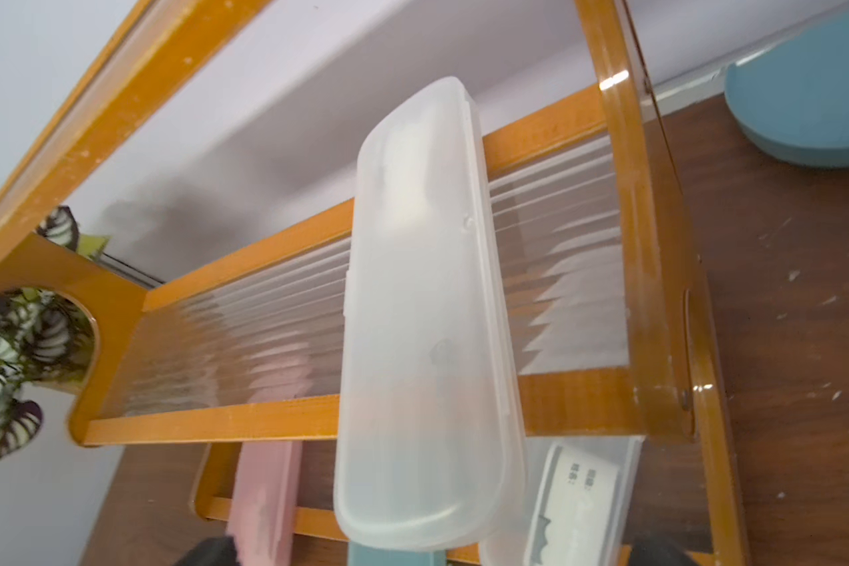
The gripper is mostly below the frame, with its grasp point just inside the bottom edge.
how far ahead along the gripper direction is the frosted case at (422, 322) approximately 8.8 cm
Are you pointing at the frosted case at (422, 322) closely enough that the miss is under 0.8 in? yes
